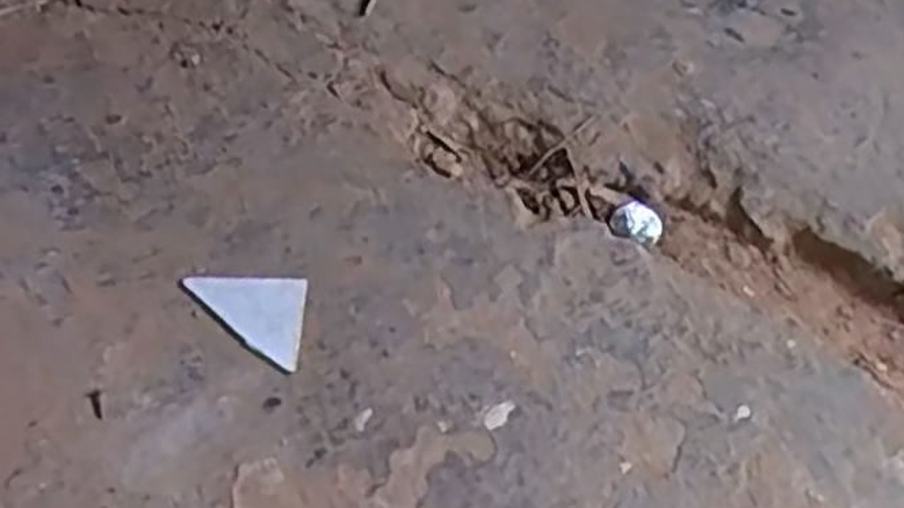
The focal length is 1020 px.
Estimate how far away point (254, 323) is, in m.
0.833
